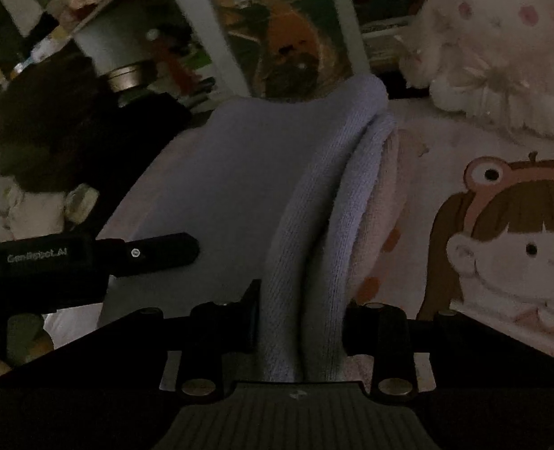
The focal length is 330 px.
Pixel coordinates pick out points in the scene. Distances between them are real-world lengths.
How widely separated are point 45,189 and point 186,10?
41.1 centimetres

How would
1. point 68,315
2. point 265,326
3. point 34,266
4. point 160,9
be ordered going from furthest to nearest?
point 160,9 > point 68,315 > point 34,266 > point 265,326

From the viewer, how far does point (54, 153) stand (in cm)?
48.9

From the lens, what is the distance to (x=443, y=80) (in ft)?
0.927

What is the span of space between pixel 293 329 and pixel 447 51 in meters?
0.300

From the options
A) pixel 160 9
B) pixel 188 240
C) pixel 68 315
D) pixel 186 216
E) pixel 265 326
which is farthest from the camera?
pixel 160 9

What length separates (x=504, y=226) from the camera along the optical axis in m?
0.210

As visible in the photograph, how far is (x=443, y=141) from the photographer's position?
29.1 cm

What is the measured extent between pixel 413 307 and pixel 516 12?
0.829 ft

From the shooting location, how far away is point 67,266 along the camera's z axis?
0.132m

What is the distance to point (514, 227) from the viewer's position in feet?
0.670

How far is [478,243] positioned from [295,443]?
0.223 m

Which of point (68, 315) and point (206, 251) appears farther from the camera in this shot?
point (68, 315)

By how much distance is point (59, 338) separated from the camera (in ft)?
1.172

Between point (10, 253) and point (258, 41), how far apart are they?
1.176ft

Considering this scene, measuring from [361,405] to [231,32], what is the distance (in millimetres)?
439

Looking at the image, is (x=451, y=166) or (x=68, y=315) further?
(x=68, y=315)

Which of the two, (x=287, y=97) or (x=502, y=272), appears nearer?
(x=502, y=272)

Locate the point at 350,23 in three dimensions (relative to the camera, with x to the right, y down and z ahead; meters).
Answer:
(0.080, -0.223, 0.317)

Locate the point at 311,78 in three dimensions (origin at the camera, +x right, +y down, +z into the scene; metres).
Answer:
(0.039, -0.169, 0.361)

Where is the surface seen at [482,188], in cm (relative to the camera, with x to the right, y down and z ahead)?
(17.0, -2.9, 24.0)

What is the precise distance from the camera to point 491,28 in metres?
0.206

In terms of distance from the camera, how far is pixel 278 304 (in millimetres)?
108
